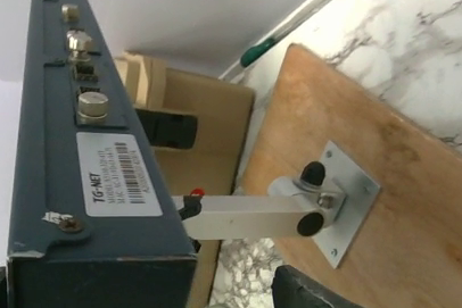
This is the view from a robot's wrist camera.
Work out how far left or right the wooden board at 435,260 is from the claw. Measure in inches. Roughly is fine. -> 8in right
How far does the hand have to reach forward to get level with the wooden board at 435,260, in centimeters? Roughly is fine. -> 11cm
